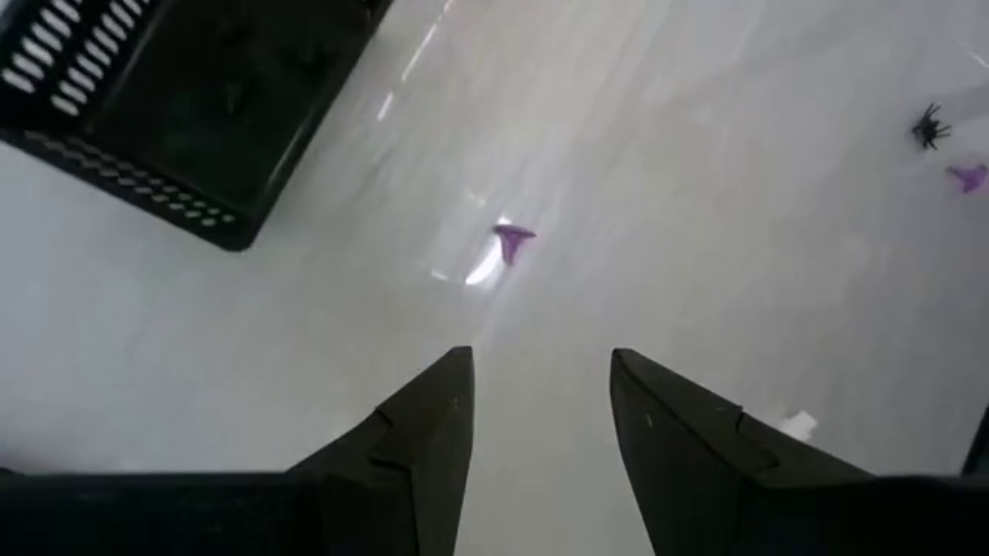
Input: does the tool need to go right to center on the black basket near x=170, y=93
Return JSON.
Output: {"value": false}
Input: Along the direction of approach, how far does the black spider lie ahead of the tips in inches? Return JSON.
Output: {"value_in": 11.4}
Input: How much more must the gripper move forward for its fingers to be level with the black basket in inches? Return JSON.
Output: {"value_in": 6.3}
